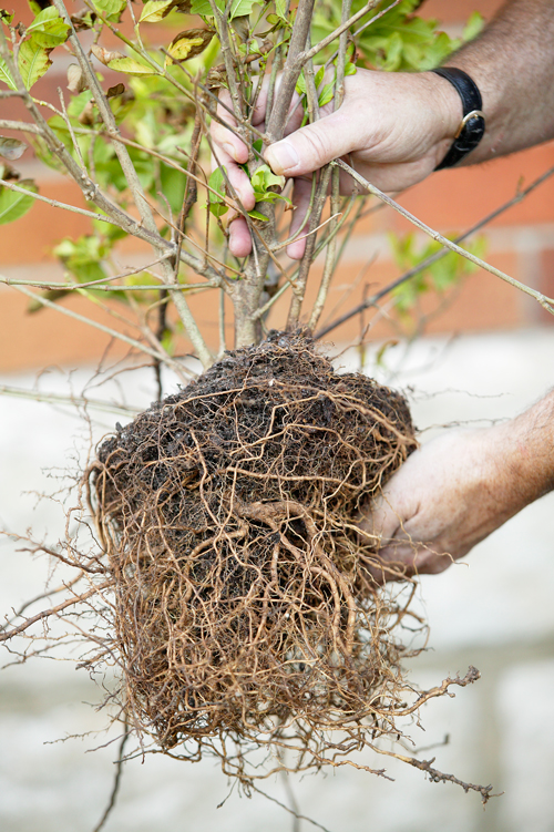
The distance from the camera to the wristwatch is 25.5 in.
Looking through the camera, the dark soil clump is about 21.1 in away.
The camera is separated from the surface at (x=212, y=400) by 20.8 in.
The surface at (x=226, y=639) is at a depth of 20.8 in.
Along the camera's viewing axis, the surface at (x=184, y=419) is 21.0 in out.
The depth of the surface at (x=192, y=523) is 21.2 in.
